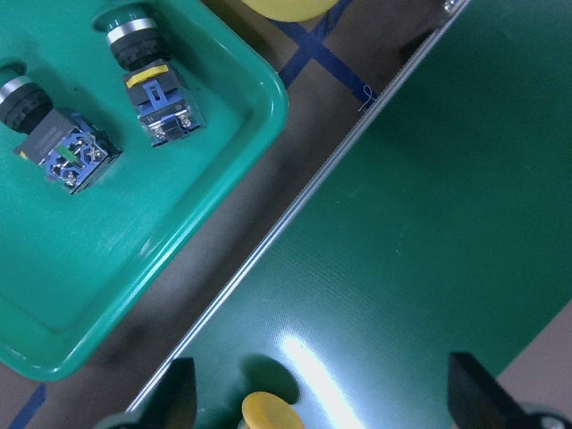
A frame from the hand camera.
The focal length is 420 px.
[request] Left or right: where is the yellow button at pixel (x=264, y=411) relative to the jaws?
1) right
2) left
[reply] 2) left
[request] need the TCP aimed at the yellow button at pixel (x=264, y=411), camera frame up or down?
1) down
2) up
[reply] 1) down
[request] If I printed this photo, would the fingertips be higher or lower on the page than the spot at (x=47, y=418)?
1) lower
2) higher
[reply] 2) higher
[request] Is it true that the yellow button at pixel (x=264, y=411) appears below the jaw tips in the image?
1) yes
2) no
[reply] 1) yes
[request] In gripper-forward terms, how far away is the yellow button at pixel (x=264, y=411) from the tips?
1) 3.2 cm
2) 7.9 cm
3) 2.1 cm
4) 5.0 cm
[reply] 4) 5.0 cm
